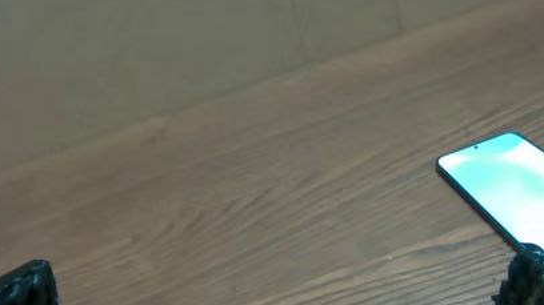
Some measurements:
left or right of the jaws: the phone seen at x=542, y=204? right
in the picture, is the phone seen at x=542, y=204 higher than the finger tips yes
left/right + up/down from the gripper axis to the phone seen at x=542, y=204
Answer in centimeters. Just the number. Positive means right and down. (18.6, 10.1)
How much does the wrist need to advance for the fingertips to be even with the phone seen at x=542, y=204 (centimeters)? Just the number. 17.1
